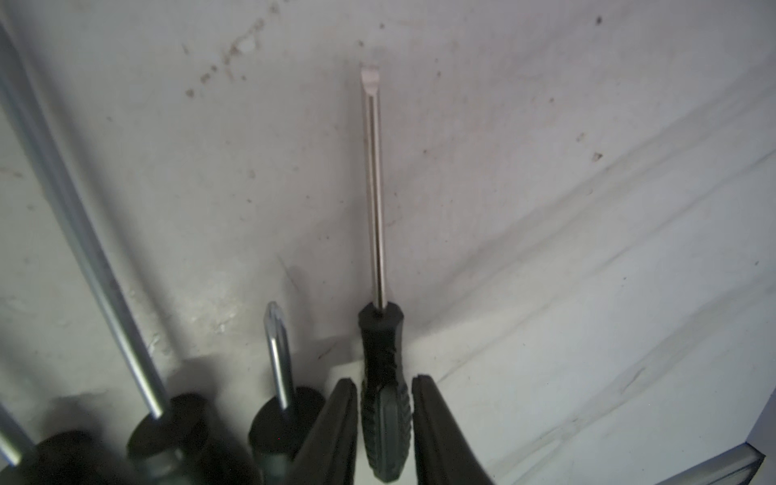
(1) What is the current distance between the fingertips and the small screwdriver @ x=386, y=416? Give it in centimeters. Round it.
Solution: 1 centimeter.
